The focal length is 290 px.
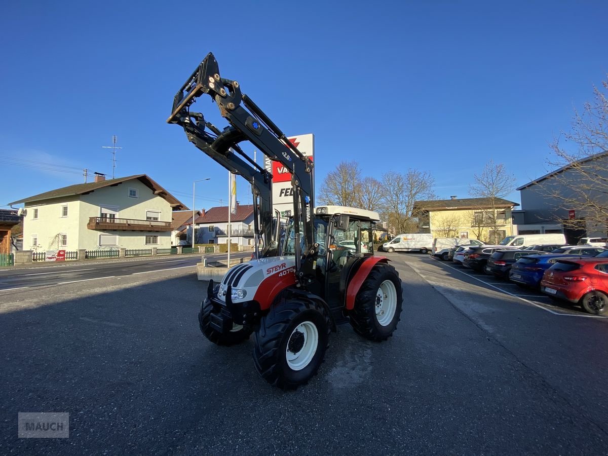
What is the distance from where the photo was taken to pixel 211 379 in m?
3.47

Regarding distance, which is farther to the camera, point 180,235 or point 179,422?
point 180,235

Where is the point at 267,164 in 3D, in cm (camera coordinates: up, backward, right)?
(190, -860, -109)

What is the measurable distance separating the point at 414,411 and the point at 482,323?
4.20 metres

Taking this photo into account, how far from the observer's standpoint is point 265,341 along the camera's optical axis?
2998 millimetres

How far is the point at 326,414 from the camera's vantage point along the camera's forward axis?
283 centimetres

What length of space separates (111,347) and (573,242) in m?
38.1

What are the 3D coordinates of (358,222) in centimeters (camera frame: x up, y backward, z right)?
(10, -511, 98)

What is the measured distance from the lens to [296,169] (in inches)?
153

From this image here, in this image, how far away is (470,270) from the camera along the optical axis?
17.4m

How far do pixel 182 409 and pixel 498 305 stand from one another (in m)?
8.24

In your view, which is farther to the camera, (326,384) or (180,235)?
(180,235)

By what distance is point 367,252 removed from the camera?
547 centimetres

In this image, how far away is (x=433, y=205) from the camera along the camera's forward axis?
1634 inches

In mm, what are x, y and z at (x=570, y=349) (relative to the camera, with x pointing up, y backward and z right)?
(-1985, -4645, 4337)

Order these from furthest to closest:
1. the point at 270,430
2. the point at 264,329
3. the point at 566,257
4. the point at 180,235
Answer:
1. the point at 180,235
2. the point at 566,257
3. the point at 264,329
4. the point at 270,430

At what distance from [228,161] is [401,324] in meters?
4.68

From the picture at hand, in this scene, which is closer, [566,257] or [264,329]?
[264,329]

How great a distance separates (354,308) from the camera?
4.44 m

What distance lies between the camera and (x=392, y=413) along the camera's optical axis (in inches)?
112

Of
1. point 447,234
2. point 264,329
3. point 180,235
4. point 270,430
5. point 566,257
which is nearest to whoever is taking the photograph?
point 270,430

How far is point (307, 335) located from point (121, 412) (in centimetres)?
204

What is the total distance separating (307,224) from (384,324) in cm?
245
